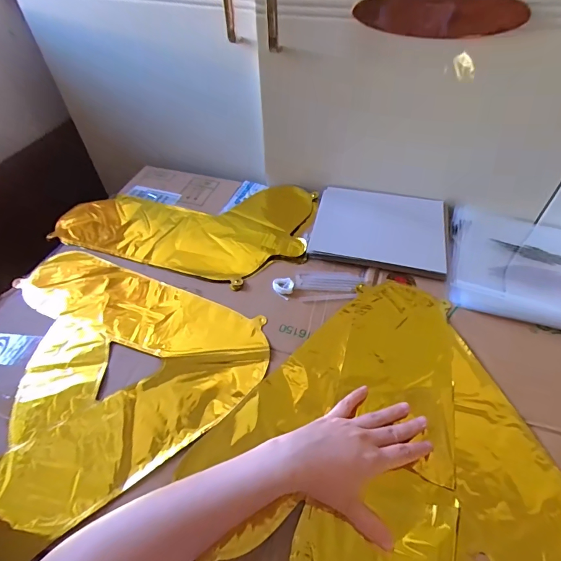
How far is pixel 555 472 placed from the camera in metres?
0.36

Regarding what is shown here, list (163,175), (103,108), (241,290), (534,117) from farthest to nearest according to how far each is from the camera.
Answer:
(103,108) > (163,175) > (534,117) > (241,290)

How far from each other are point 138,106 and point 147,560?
3.556 feet

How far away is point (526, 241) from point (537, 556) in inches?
17.45

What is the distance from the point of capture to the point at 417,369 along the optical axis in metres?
0.43

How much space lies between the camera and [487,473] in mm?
358

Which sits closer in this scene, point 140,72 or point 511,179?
point 511,179

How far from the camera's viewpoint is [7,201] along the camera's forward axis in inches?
29.83

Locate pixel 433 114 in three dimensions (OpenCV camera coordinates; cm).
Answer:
(25.9, -28.2, 62.1)

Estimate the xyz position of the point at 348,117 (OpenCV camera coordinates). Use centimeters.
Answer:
(11.4, -27.3, 61.2)

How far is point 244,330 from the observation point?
1.538 ft

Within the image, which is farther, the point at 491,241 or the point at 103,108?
the point at 103,108

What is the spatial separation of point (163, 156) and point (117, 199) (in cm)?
51.1

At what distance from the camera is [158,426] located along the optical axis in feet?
1.29

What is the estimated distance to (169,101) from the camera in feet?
3.64

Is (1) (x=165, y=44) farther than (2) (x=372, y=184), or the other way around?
(1) (x=165, y=44)

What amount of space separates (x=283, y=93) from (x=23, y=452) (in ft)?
1.90

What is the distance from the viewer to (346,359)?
17.28 inches

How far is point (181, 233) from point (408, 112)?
433mm

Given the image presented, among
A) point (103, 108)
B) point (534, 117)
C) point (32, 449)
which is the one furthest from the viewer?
point (103, 108)

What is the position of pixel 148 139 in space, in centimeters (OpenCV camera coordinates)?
(-40.0, -42.8, 110.8)

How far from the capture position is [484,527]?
1.080 feet

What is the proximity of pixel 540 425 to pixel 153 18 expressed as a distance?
1188 millimetres
